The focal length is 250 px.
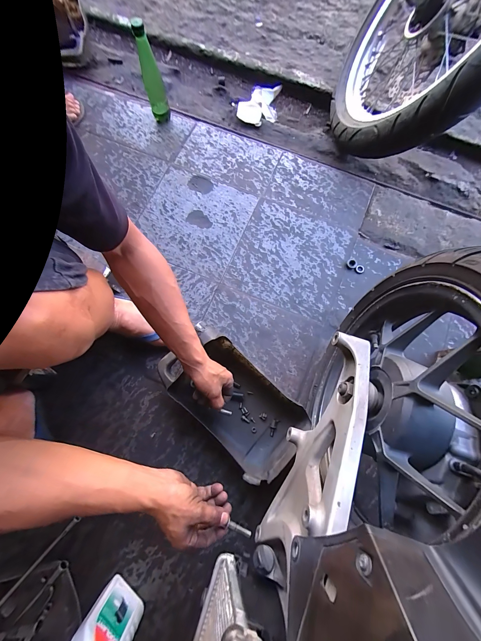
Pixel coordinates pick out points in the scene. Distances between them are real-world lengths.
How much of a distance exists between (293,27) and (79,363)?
55.94 inches

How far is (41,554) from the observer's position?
0.496 metres

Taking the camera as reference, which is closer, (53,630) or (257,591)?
(257,591)

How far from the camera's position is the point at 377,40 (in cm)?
73.6

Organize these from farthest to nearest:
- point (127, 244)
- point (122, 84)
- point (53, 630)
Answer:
point (122, 84) → point (53, 630) → point (127, 244)

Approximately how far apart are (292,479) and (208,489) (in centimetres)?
14.5

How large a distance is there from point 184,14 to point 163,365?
1300 millimetres

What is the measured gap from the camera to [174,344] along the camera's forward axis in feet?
1.506

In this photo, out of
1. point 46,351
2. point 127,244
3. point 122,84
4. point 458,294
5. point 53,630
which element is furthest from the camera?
point 122,84

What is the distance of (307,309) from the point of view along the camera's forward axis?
0.660m

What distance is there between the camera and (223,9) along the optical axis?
0.968 m

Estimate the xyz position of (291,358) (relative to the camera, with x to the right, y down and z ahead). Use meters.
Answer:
(0.129, 0.097, 0.630)

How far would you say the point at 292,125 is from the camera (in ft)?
2.900

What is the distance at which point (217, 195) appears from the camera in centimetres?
72.5

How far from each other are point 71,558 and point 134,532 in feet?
0.398

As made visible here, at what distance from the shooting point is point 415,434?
1.013 feet

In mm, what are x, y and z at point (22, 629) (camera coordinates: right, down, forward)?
(-396, 560, 450)

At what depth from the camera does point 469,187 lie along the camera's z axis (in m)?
0.779

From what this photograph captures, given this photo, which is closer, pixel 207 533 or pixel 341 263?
pixel 207 533

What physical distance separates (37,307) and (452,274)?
0.451 metres

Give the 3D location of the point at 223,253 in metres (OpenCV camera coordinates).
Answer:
(-0.047, -0.187, 0.692)

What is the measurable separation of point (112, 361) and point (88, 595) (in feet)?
1.494

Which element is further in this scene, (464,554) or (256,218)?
(256,218)
